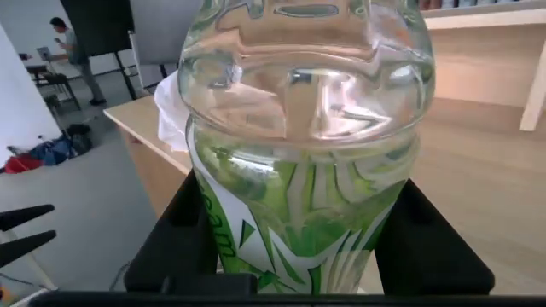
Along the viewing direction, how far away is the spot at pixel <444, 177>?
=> The depth is 36.8 centimetres.
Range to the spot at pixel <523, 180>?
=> 33.5 centimetres.
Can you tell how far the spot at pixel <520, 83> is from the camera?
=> Its depth is about 49.5 centimetres.
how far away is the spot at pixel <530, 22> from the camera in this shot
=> It's about 39.3 centimetres away.
